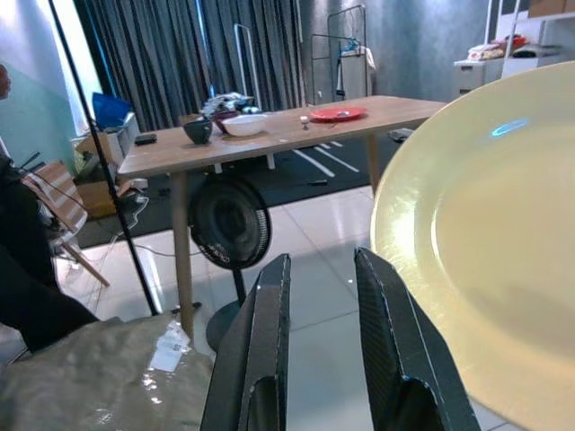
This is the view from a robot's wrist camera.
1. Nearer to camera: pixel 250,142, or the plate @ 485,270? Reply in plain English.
The plate @ 485,270 is in front.
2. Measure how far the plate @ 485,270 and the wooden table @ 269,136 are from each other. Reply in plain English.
Approximately 0.957 m.
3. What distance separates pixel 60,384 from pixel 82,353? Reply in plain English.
Around 0.095 m.
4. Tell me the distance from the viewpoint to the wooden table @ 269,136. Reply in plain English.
Around 1.094 m.
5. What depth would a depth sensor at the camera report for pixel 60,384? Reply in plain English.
About 0.755 m.
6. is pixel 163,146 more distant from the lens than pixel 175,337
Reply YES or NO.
YES
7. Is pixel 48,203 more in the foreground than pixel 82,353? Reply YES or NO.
NO
